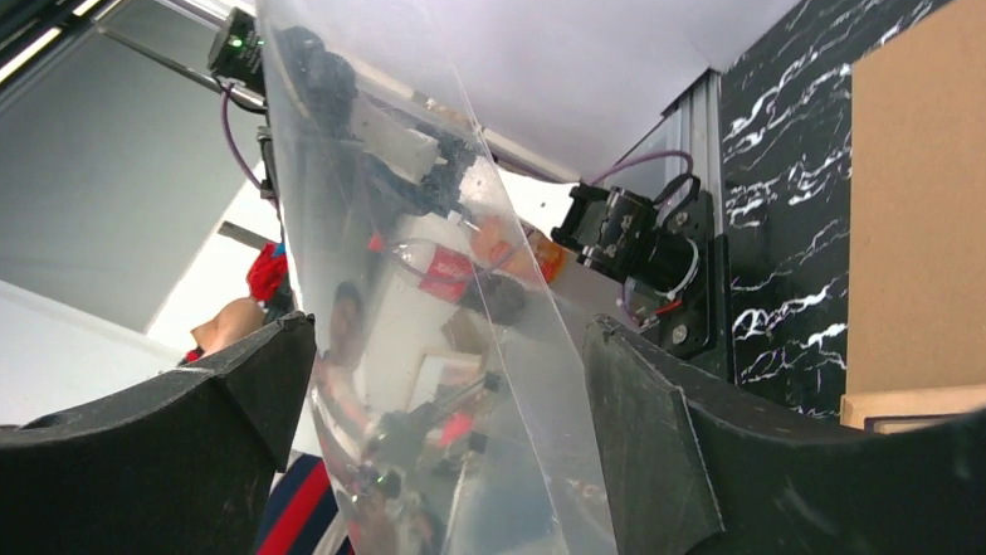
To bring the tool in line with the plain brown backing board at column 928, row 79, nudge it right.
Depth-wise, along the approach, the plain brown backing board lies in front of the fingers by twenty-seven centimetres.
